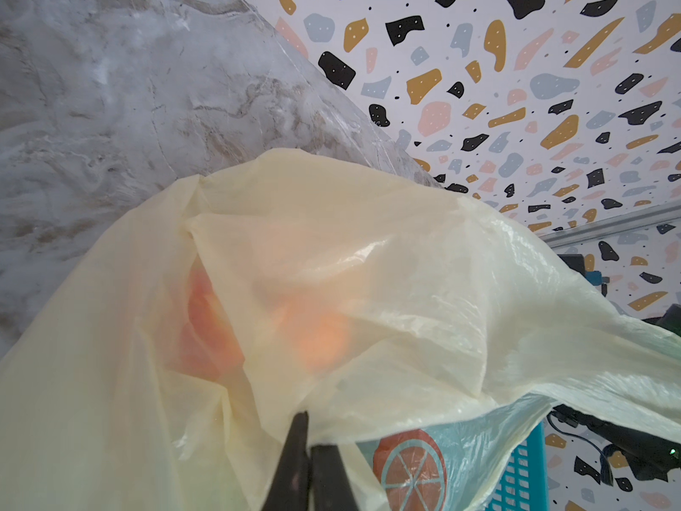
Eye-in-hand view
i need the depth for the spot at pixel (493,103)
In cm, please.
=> 46.8 cm
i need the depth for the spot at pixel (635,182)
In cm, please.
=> 59.8 cm
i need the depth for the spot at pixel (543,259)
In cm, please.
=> 19.7 cm
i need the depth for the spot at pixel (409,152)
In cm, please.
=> 55.8 cm
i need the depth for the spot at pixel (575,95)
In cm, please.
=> 45.2 cm
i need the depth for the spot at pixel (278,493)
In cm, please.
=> 5.9 cm
